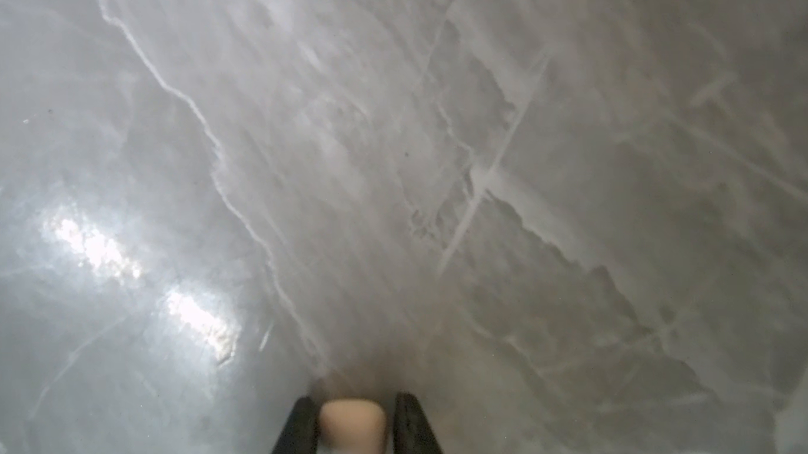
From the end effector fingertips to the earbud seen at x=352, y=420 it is 0.1 in.
